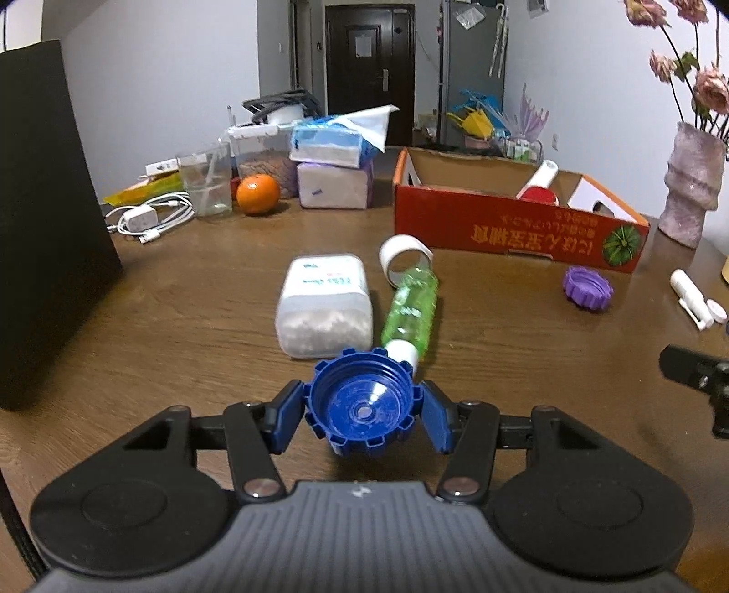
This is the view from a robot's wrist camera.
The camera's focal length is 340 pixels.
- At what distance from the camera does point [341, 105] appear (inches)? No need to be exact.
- 165 inches
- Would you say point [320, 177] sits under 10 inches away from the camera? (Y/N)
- N
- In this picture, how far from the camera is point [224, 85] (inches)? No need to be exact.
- 86 inches
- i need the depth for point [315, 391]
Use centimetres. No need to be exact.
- 15 centimetres
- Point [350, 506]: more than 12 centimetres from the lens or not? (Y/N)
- N
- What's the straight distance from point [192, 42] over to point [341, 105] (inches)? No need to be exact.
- 102 inches
